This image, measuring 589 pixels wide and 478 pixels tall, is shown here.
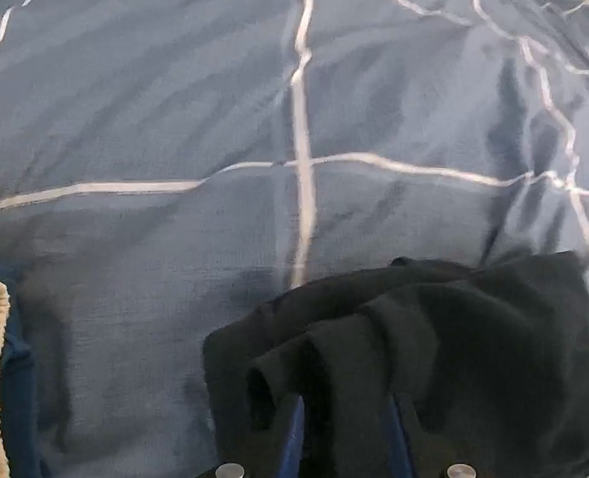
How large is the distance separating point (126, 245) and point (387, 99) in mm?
213

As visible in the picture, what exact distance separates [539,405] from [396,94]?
24.5 cm

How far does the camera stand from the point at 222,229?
206 millimetres

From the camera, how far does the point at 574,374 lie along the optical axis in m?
0.151

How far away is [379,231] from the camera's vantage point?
9.05 inches

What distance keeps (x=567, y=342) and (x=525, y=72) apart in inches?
14.55

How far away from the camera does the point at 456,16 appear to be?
41.5 cm

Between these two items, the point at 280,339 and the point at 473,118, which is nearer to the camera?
the point at 280,339

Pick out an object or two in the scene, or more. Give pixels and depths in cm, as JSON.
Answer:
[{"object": "blue checked duvet", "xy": [288, 107], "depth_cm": 25.2}, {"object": "dark navy pants", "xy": [440, 358], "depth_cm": 15.2}]

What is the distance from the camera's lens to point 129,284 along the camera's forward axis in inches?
7.31

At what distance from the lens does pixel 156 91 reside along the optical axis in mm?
239

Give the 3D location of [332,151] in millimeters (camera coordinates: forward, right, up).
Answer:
(242, 23, 58)

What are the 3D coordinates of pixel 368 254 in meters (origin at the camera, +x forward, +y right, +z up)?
(0.221, 0.044, -0.009)

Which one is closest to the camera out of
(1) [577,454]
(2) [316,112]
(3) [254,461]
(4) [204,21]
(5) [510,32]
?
(3) [254,461]

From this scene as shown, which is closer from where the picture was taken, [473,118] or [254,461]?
[254,461]

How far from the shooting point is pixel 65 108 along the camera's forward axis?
22.5 cm

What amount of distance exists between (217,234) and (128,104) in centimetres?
12.2

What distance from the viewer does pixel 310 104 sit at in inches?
10.12
